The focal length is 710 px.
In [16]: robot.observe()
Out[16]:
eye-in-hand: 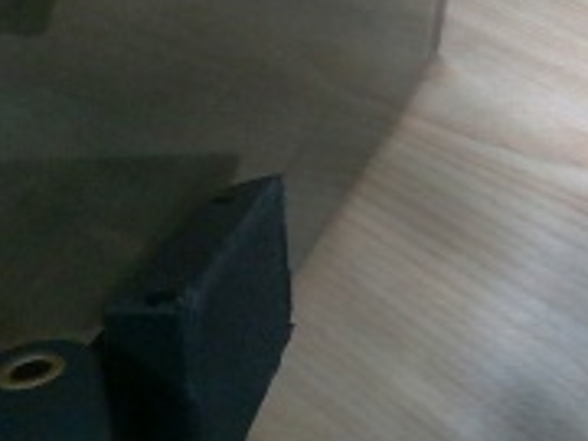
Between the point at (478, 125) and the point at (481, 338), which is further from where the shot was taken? the point at (478, 125)
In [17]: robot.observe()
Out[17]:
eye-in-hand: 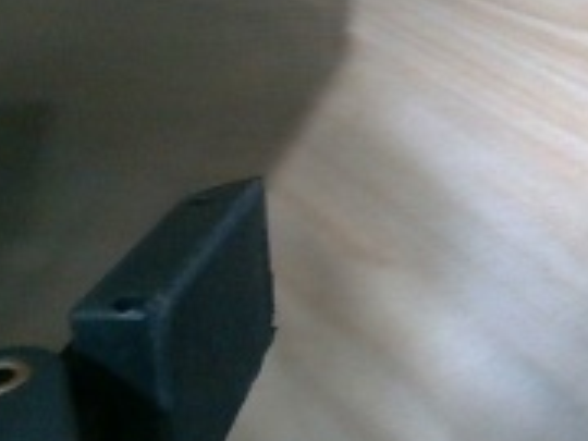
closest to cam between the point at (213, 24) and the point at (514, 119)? the point at (514, 119)
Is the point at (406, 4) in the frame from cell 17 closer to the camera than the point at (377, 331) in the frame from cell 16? no
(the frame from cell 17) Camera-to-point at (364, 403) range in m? ~0.132 meters
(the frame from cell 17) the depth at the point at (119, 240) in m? ~0.162 meters
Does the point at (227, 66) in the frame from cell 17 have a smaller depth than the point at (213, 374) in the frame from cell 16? no
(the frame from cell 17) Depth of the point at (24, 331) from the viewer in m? ~0.154 meters
